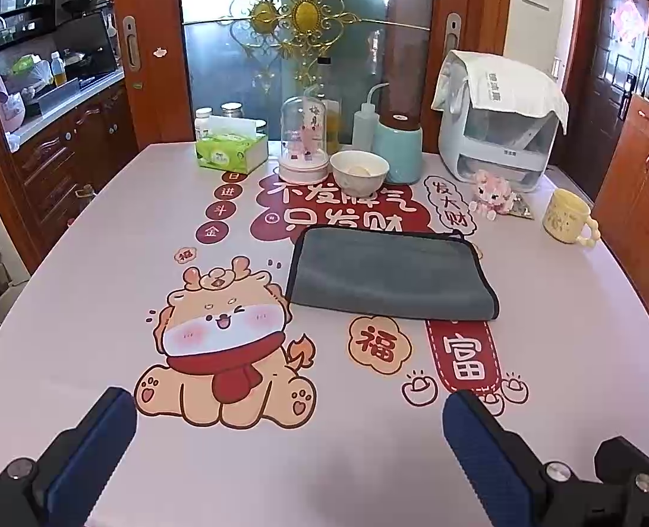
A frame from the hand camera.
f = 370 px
(1) How far is the pink plush toy located at (493,195) located from the green tissue box located at (232,150)?
Solution: ~53.8 cm.
(2) How far is the yellow mug located at (570,218) located from the white bowl located at (359,171)?
Solution: ~44.7 cm.
(3) How far is the teal canister located at (398,147) located from the white appliance located at (502,123)?
Solution: ~25.7 cm.
